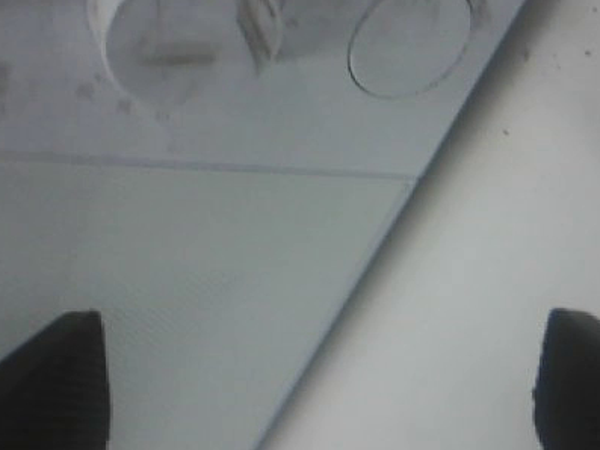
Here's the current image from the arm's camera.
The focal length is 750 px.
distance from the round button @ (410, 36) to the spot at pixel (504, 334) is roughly 93 mm
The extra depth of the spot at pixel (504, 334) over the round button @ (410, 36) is 35 mm.
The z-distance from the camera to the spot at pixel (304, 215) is 226 mm.
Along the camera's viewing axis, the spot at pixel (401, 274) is 268 mm out.
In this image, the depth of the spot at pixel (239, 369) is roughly 276 mm.
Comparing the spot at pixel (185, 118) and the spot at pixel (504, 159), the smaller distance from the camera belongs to the spot at pixel (185, 118).
